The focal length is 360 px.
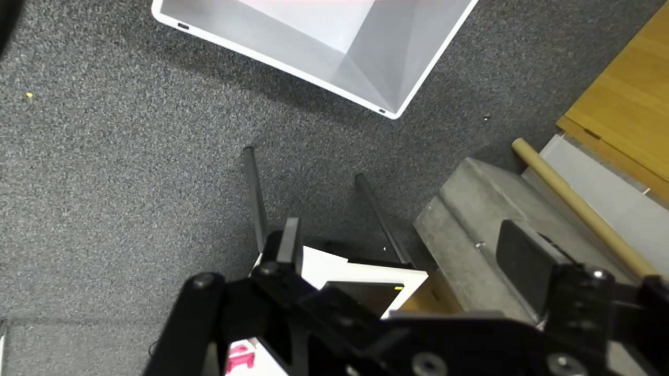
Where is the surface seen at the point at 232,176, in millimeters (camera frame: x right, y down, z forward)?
(-491, -55, 1814)

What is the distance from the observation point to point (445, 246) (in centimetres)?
218.5

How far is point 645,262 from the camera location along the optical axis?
168.9 cm

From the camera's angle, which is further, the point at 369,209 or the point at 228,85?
the point at 369,209

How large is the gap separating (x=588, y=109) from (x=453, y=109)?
853 mm

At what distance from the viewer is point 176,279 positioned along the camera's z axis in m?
2.176

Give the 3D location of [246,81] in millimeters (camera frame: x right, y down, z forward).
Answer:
(-351, -450, 1520)

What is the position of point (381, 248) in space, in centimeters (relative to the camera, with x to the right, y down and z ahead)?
(37.5, 43.4, 254.8)

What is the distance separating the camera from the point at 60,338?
7.330ft

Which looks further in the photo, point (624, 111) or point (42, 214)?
point (624, 111)

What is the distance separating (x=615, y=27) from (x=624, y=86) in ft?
1.035

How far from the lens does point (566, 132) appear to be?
7.138 ft

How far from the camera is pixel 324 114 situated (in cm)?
172.3

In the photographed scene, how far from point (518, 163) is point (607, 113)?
21.08 inches

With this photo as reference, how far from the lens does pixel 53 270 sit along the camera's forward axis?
188.2 centimetres

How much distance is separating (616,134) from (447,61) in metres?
1.055

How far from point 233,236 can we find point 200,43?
1098 mm

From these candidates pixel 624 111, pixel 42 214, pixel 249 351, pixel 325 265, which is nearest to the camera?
pixel 325 265

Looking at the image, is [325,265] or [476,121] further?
[476,121]

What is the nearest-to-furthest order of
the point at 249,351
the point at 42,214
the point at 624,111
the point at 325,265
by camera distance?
the point at 325,265
the point at 249,351
the point at 42,214
the point at 624,111

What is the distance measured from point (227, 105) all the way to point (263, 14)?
1.930ft

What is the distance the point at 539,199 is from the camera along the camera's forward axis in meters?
2.151

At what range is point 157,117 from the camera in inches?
59.63
